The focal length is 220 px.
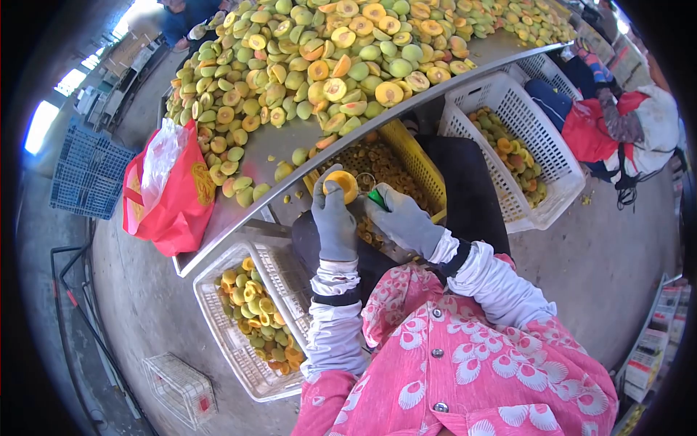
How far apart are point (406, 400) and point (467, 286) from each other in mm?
192

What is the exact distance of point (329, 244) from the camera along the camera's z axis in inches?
13.00

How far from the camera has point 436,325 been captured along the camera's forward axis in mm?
274

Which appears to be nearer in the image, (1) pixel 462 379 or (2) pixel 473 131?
(1) pixel 462 379

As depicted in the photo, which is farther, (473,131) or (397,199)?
(473,131)

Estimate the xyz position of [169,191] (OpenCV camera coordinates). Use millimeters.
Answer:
(-404, -78, 347)

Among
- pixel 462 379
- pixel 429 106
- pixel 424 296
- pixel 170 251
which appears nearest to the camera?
pixel 462 379

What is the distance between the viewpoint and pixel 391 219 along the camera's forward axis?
0.331m

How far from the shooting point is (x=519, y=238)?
30.91 inches

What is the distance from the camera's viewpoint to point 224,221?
562 mm

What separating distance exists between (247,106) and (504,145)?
905 mm

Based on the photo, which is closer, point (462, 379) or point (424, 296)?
point (462, 379)

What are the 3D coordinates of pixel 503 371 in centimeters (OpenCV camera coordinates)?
(14.9, 14.7, 15.7)

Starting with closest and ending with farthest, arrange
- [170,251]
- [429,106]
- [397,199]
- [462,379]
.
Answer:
[462,379] → [397,199] → [170,251] → [429,106]

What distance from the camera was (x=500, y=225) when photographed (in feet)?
1.524

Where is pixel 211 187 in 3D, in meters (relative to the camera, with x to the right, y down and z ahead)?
(-0.402, -0.110, 0.510)

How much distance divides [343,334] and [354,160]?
742 millimetres

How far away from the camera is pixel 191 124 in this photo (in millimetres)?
437

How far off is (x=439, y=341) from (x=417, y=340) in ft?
0.143

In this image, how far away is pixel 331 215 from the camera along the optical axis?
0.324m

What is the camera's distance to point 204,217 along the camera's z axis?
21.55 inches

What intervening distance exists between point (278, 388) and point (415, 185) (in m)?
0.957

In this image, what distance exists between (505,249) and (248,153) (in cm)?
75.1
